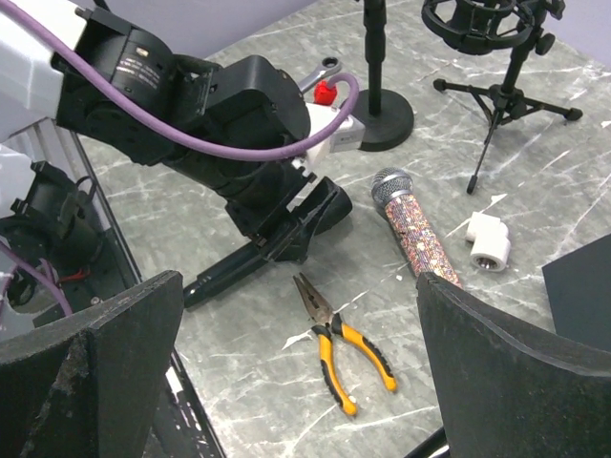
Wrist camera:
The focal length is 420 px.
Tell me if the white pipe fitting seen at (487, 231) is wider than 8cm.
Nope.
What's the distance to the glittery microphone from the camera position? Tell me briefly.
48.4cm, roughly.
